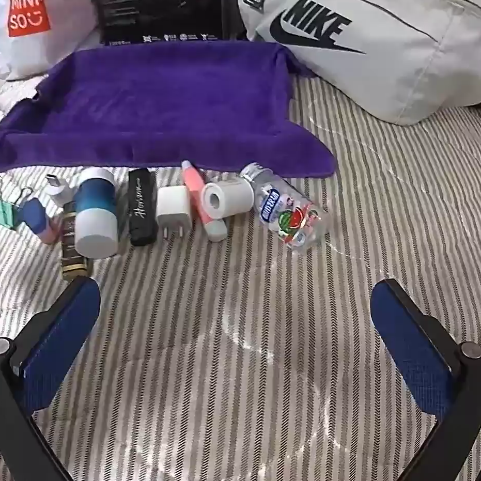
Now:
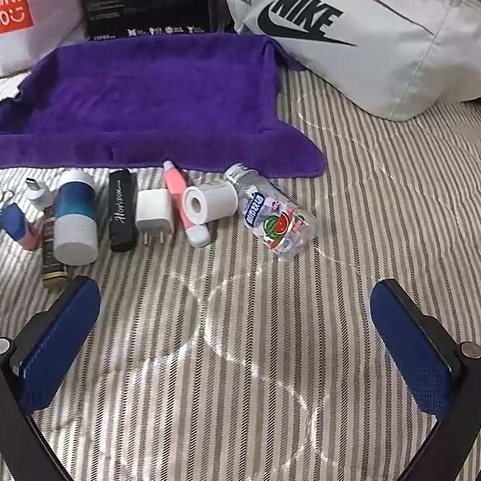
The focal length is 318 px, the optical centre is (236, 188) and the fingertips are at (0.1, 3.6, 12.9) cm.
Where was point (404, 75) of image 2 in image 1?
[410, 82]
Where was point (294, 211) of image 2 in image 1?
[308, 206]
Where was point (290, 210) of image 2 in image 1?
[303, 205]
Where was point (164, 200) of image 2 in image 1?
[183, 196]
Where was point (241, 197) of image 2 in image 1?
[256, 194]
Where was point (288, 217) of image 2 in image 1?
[302, 212]
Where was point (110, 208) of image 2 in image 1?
[130, 204]
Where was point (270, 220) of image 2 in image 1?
[285, 215]
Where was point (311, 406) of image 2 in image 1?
[324, 393]
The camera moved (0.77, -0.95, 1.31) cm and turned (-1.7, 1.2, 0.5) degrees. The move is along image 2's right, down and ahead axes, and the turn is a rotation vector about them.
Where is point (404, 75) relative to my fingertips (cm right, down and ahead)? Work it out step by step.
Match in image 1: (410, 82)
Lens distortion: too large to triangulate
Depth by eye ≈ 27.4 cm
Right of the camera ≈ 17.0 cm
Down from the camera ≈ -11.4 cm
Offset = (right, down, depth) - fingertips = (17.0, -11.4, 27.4) - (0.1, 3.6, 12.9) = (16.9, -15.0, 14.5) cm
Between the fingers? no
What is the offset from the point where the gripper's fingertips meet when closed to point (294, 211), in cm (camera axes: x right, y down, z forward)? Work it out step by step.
Match in image 1: (308, 206)
Lens distortion: small
With the camera's turn undone = (308, 206) rotated by (1.7, -1.2, -0.5) degrees = (301, 196)
Shift in y = 196 - 211 = -15 px
Pixels from centre = 196 - 188 = 8 px
Depth = (focal length × move down - pixels from centre × move ahead) / shift = (318 × (-0.95) - 8 × 1.31) / (-15) = (-302.1 - 10.48) / (-15) = -312.58 / (-15) = 20.8 cm
Right of the camera = (x - centre x) × depth / focal length = (294 - 236) × 20.8 / 318 = 3.8 cm
Down from the camera = (y - centre y) × depth / focal length = (211 - 188) × 20.8 / 318 = 1.5 cm
Offset = (right, down, depth) - fingertips = (3.8, 1.5, 20.8) - (0.1, 3.6, 12.9) = (3.7, -2.1, 7.9) cm
Between the fingers? no
